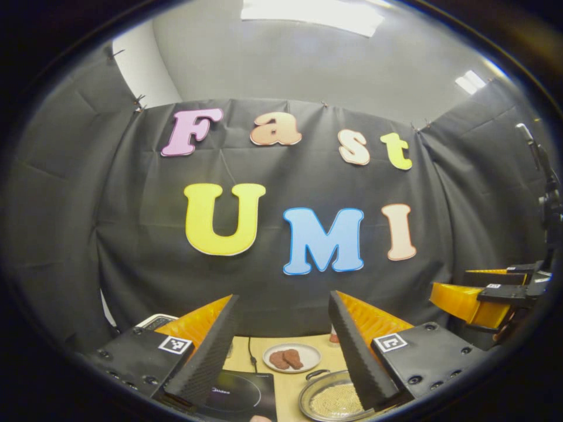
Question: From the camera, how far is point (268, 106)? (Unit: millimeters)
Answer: 957 millimeters

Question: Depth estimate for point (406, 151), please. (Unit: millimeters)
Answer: 932 millimeters

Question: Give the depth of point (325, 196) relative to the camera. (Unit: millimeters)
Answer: 780 millimeters

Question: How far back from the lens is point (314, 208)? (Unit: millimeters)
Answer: 760 millimeters

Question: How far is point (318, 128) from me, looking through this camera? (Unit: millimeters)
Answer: 897 millimeters

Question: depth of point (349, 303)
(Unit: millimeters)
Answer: 120 millimeters

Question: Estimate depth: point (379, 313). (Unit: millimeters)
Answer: 95 millimeters

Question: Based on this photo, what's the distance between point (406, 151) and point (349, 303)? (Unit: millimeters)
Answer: 1206 millimeters

